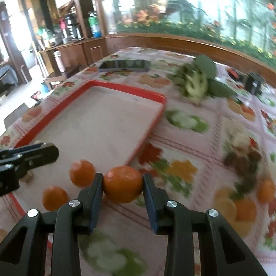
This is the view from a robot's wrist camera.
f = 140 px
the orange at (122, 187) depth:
10.1 centimeters
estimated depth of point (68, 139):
23.0 centimeters
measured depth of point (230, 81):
36.0 centimeters
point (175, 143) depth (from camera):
21.9 centimeters
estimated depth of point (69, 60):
130.3 centimeters
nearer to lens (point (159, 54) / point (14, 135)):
Point (14, 135)
